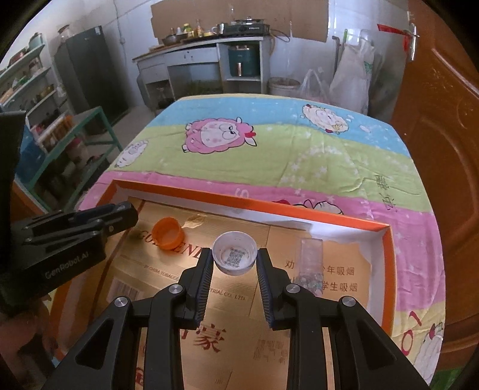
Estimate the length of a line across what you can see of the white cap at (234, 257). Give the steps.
Physical span ≈ 3.0 cm
Opposite edges: (234, 231), (234, 275)
Apparent span = 275 - 231 = 44 px
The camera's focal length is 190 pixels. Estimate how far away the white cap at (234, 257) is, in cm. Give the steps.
Depth = focal length * physical span / apparent span = 190 * 3.0 / 44 = 13.0 cm
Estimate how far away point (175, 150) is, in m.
0.26
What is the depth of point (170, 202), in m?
0.19
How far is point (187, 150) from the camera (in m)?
0.26
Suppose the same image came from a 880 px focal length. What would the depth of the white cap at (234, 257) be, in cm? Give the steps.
Depth = focal length * physical span / apparent span = 880 * 3.0 / 44 = 60.0 cm
